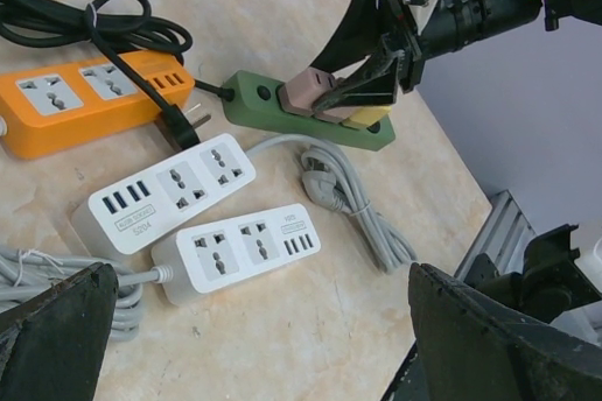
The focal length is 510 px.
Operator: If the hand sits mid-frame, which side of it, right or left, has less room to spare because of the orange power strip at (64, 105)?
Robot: Left
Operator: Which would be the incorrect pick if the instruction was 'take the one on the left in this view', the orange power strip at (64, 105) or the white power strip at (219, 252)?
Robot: The white power strip
